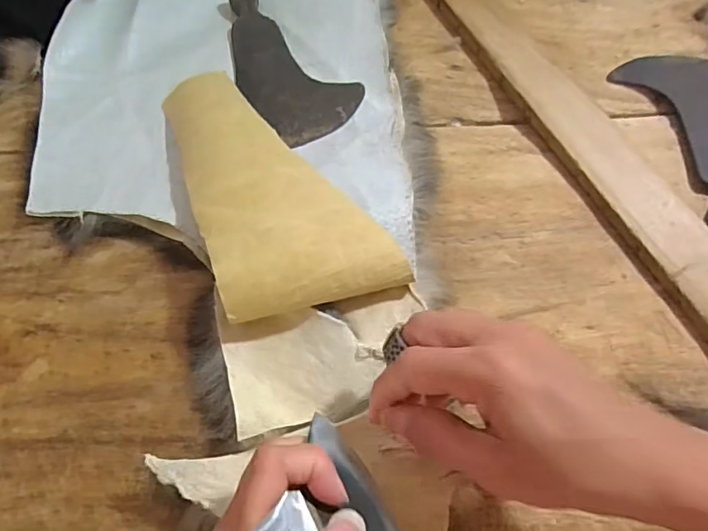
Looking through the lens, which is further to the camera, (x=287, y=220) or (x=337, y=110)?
(x=337, y=110)

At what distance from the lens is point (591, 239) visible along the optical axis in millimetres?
342

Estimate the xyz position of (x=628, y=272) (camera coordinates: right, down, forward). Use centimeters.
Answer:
(17.4, 0.4, 33.1)

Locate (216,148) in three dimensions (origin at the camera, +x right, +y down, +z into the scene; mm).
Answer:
(-93, -79, 342)

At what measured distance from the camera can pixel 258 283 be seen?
0.935ft

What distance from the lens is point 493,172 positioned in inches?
14.47

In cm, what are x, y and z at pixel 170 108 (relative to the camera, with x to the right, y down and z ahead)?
(-14.0, -12.0, 38.3)

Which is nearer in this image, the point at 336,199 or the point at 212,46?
the point at 336,199

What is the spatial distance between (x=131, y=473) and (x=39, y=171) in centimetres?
22.3

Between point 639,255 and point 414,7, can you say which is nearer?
point 639,255

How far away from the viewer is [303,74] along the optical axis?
40.6cm

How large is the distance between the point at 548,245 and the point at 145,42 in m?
0.358

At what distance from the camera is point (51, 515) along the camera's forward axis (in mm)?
275

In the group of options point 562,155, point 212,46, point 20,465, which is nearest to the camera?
point 20,465

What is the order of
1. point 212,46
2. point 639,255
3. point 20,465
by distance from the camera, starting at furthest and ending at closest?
point 212,46 > point 639,255 > point 20,465

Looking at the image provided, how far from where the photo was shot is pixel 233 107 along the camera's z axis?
37.0 cm

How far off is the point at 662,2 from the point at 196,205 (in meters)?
0.419

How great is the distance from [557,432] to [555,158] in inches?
9.45

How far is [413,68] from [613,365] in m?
0.265

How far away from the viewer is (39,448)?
11.44 inches

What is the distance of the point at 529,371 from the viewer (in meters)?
0.197

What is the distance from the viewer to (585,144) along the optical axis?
360 mm

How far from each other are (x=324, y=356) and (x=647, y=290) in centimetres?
20.4
